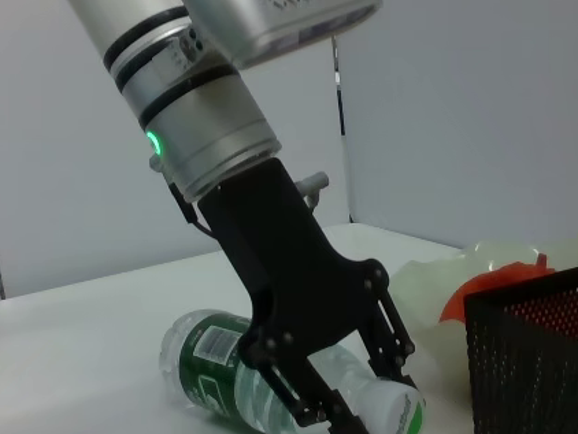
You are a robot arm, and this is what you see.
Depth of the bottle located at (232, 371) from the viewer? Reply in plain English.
Roughly 0.454m from the viewpoint.
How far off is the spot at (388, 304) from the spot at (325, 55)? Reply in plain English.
About 0.579m.
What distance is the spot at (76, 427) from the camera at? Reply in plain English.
It's roughly 0.511m from the lens.
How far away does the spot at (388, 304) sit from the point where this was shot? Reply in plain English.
Looks like 0.410m.
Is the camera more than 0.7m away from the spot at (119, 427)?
no
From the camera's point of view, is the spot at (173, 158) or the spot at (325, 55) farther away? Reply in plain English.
Farther: the spot at (325, 55)
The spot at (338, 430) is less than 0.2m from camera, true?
no
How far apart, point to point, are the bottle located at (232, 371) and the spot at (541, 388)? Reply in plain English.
It's about 0.201m.
